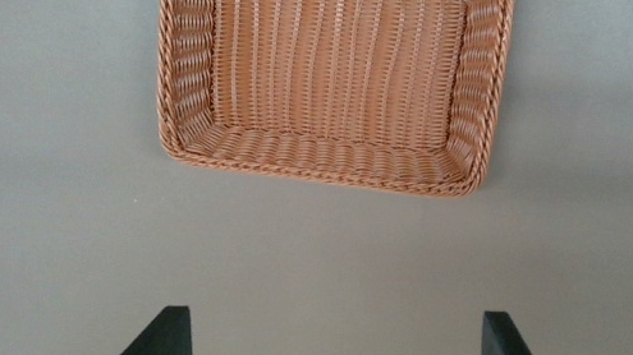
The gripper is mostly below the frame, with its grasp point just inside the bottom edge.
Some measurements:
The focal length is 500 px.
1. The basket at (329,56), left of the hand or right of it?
left
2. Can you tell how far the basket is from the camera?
21.6 inches
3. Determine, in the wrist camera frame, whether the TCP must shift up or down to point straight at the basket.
up
